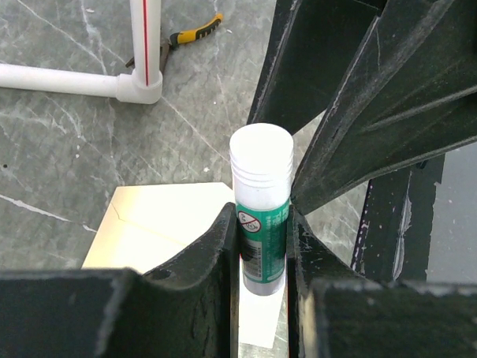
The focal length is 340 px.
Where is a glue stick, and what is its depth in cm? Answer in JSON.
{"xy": [261, 143], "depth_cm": 10.1}
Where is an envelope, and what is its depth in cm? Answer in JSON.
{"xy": [158, 216], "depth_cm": 38.9}
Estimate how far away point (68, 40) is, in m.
0.425
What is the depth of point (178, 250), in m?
0.385
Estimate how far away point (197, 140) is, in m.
0.440
